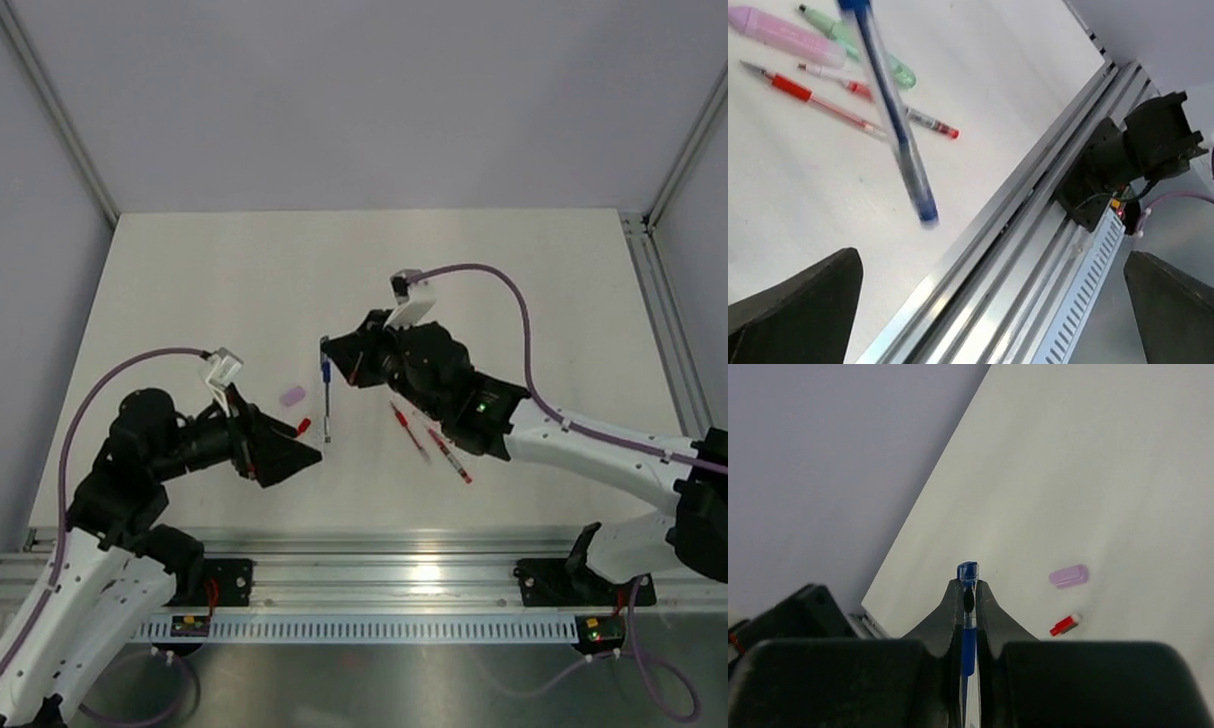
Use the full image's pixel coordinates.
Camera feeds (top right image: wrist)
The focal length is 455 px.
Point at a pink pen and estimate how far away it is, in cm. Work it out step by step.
Position in the image: (775, 28)
Edge pixels: (771, 46), (782, 19)
Apparent size = √((782 - 771)² + (46 - 19)²) = 29 px
Actual size ≈ 2.4 cm
Distance = focal length × actual size / apparent size = 455 × 2.4 / 29 = 37.7 cm
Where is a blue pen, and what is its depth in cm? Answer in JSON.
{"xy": [880, 79], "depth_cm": 15.0}
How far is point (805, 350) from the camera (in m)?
0.104
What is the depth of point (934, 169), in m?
0.433
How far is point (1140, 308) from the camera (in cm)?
13.7
